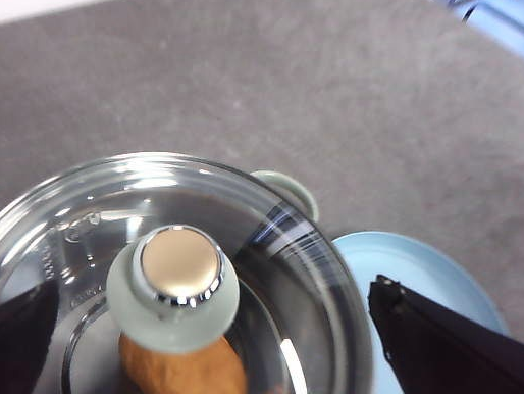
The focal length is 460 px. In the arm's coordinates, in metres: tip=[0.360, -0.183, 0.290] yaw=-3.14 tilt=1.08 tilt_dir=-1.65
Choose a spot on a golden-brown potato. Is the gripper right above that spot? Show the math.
Golden-brown potato: pixel (189, 390)
Spot straight below the gripper: below the image
Gap right in the image ≈ 0.008 m
Gap up in the image ≈ 0.030 m
Image right, in the arm's axes = (cos(yaw), sin(yaw)) = (cos(-3.14), sin(-3.14)) = (-1.000, -0.002)
Image up, in the arm's axes = (-sin(yaw), cos(yaw)) = (0.002, -1.000)
Move = gap right × image right + gap up × image up = 0.008 × (-1.000, -0.002) + 0.030 × (0.002, -1.000) = (-0.008, -0.030) m
Goal = tip + move = (0.360, -0.183) + (-0.008, -0.030) = (0.352, -0.213) m
Length of the move = √((-0.008)² + (-0.030)²) = 0.031 m
Lined up (within 0.02 m)? 0.031 ≥ 0.02, so no
